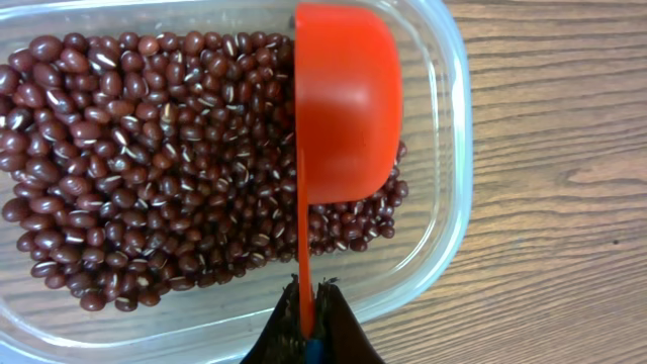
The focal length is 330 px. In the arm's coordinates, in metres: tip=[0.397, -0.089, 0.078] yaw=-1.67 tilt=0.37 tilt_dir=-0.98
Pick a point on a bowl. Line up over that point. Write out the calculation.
Bowl: at (203, 325)
Going straight down, the gripper lands at: (289, 243)
Offset right in the picture ≈ -0.040 m
Offset up in the picture ≈ -0.058 m
Picture right, in the arm's axes = (cos(yaw), sin(yaw)) = (cos(-1.67), sin(-1.67)) = (-0.099, -0.995)
Picture up, in the arm's axes = (-sin(yaw), cos(yaw)) = (0.995, -0.099)
Move = offset right · picture right + offset up · picture up = -0.040 · (-0.099, -0.995) + (-0.058) · (0.995, -0.099) = (-0.054, 0.046) m
Goal = tip + move = (0.397, -0.089) + (-0.054, 0.046) = (0.343, -0.043) m
Length of the move = √((-0.054)² + 0.046²) = 0.071 m
Lined up before moving (within 0.02 m)? 0.071 ≥ 0.02, so no
